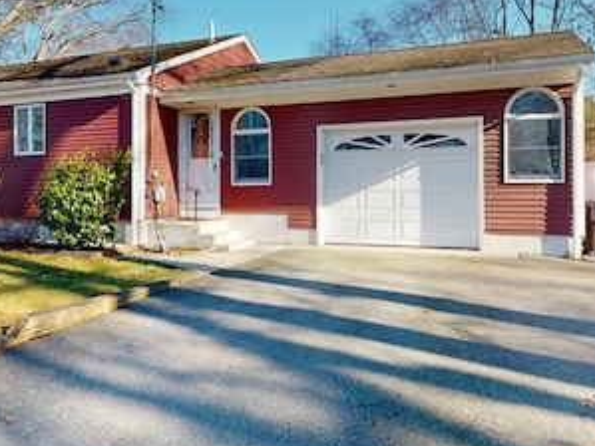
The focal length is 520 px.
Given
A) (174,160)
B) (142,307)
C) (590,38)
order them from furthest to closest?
(590,38)
(174,160)
(142,307)

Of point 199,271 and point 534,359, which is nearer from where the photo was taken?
point 534,359

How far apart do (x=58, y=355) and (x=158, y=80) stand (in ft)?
23.5

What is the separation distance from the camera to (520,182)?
899cm

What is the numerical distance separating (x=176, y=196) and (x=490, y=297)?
700 cm

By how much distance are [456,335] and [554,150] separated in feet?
18.2

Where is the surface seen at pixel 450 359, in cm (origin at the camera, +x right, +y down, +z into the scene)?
(116, 103, 408)

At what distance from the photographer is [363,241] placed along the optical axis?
33.3 ft

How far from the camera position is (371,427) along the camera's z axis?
301cm

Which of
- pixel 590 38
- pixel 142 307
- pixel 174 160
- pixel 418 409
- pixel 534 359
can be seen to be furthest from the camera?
pixel 590 38

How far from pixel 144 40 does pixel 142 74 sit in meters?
17.1

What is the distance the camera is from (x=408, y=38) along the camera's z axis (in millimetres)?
25574

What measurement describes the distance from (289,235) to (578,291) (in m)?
5.40

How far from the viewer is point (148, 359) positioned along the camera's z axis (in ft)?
13.5

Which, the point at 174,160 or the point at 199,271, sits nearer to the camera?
the point at 199,271

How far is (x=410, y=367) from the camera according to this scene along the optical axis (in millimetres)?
3918

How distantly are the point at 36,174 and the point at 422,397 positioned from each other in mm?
9897

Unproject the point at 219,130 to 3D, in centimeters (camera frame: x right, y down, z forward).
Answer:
(-167, -199, 1076)

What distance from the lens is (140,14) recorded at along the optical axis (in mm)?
23621

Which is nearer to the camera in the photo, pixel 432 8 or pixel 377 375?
pixel 377 375

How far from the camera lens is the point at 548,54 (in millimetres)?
8169

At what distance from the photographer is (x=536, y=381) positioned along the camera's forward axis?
3.67 metres

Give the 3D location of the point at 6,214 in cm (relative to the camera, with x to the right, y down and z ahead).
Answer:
(-637, -22, 1100)
